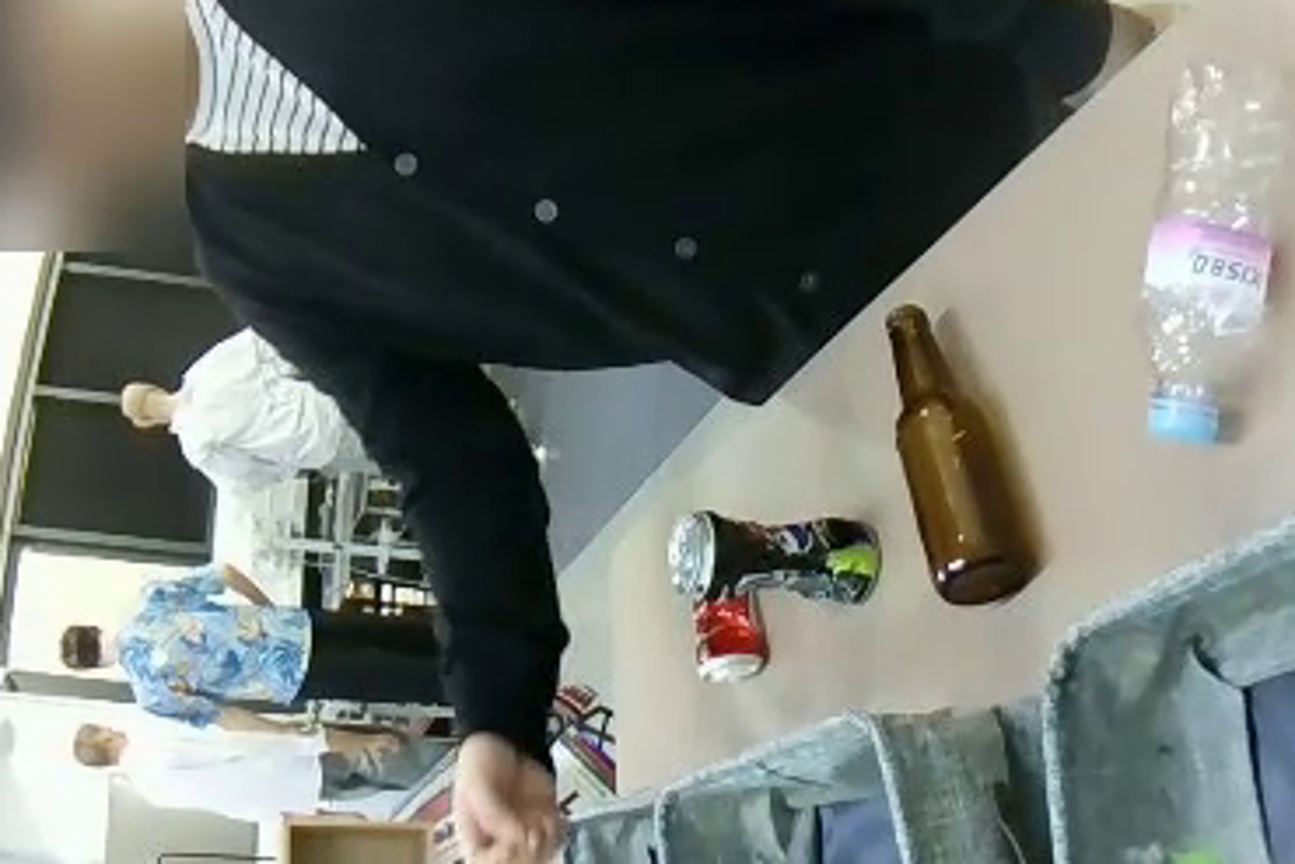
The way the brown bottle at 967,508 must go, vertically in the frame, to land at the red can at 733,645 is down.
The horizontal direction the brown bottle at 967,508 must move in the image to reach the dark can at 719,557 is left.
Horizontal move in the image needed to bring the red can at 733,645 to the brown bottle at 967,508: right.
